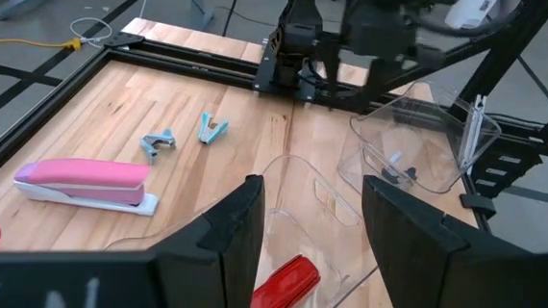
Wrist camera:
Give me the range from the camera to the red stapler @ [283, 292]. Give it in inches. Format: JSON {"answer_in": 13.2}
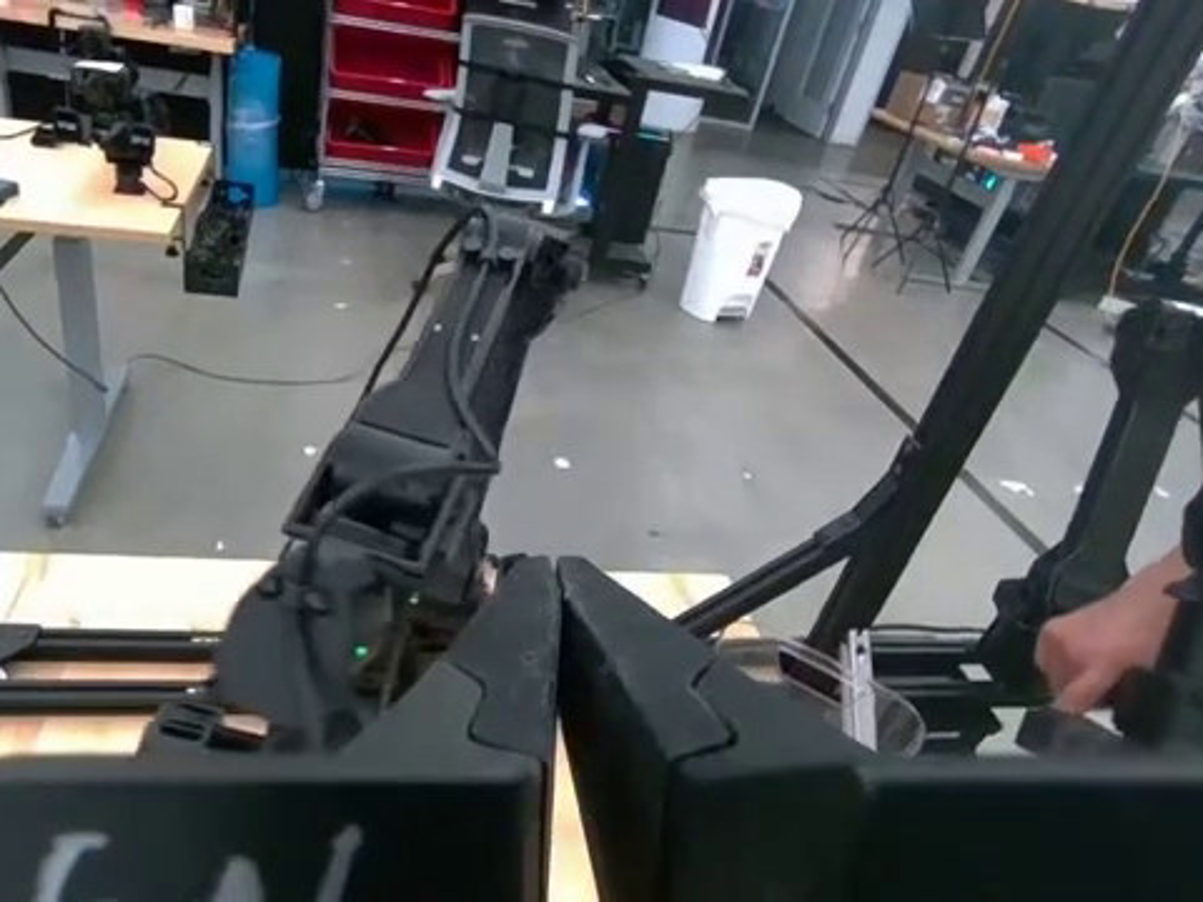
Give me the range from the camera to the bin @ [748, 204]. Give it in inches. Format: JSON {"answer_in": 141.7}
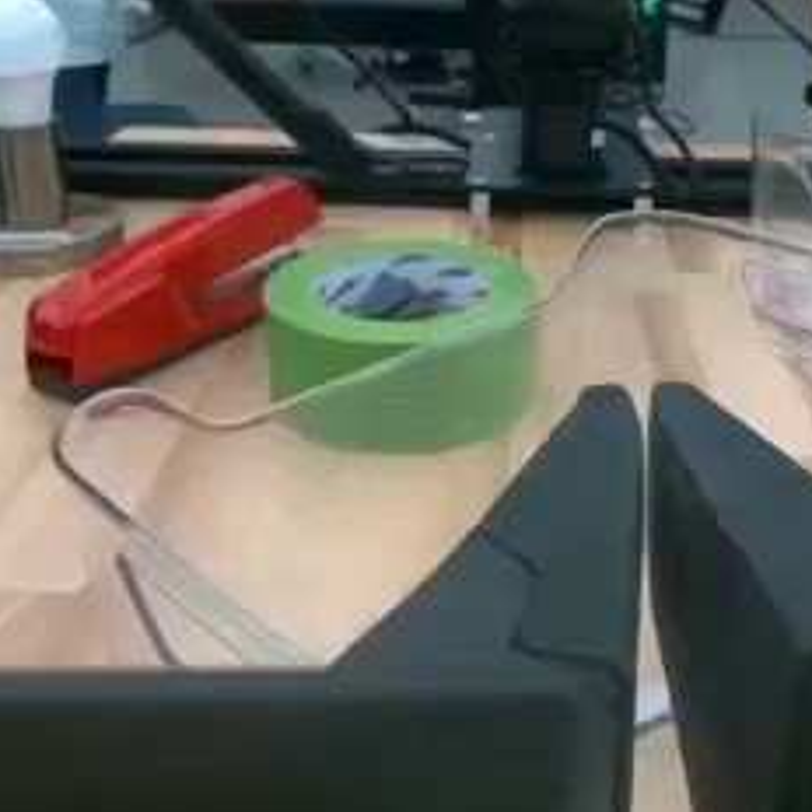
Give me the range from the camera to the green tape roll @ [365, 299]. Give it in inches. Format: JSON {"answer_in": 19.8}
